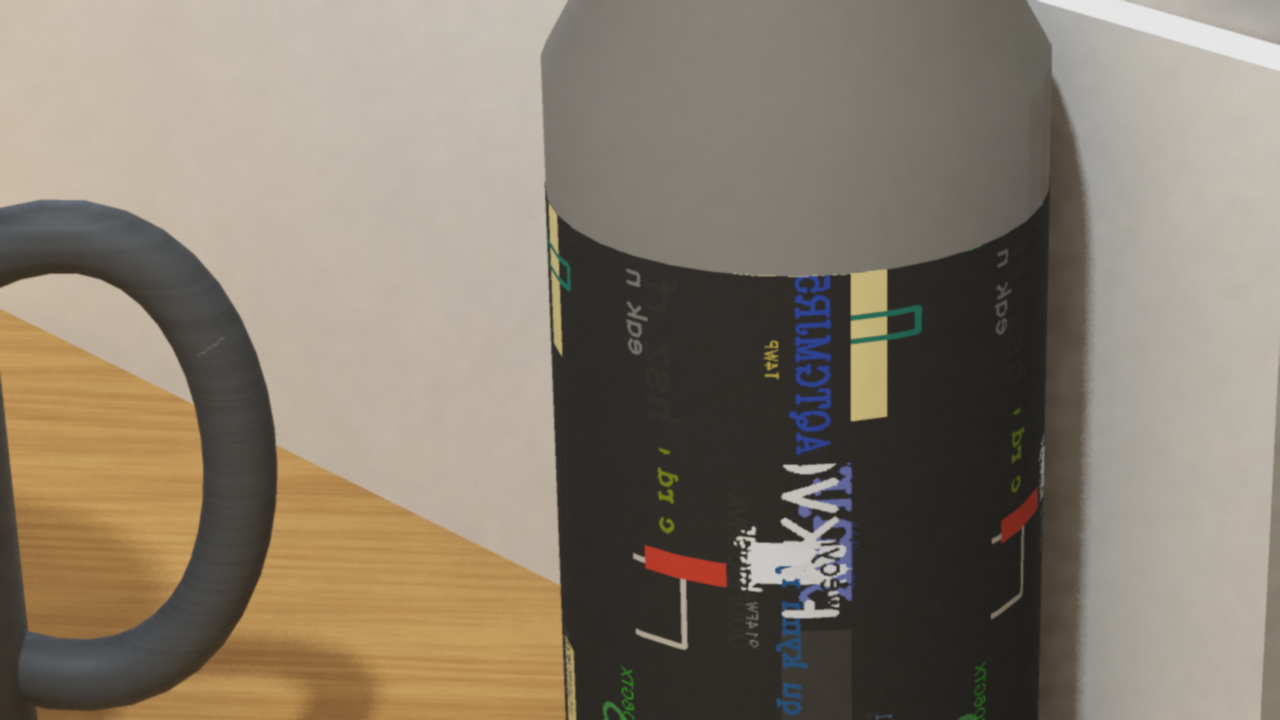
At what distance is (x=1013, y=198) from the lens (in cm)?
43.9

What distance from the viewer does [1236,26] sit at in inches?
31.69

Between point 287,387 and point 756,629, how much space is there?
18.8 cm

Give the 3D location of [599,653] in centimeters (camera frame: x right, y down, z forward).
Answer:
(-0.5, 3.8, 46.6)

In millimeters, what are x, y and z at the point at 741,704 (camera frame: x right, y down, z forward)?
(13, 43, 454)

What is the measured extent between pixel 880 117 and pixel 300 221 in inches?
7.76

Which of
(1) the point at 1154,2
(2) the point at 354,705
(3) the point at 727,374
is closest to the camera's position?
(3) the point at 727,374

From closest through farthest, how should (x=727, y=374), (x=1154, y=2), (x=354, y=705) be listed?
1. (x=727, y=374)
2. (x=354, y=705)
3. (x=1154, y=2)

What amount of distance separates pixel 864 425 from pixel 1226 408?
52mm

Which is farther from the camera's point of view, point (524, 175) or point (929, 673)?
point (524, 175)

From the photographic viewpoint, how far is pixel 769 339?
433 millimetres

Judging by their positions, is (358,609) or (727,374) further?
(358,609)

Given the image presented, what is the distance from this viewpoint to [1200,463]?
1.527ft

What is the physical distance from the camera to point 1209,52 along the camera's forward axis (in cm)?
44.4

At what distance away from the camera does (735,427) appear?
43.9cm

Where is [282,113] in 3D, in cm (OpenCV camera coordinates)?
(-5.9, -4.0, 59.6)

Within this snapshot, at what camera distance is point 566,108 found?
43.9 cm

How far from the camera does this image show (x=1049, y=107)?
44.7 centimetres

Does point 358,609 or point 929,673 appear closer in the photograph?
point 929,673

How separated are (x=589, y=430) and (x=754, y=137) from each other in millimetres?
50

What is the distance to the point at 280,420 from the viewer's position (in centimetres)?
62.4

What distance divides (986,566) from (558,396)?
2.29 inches
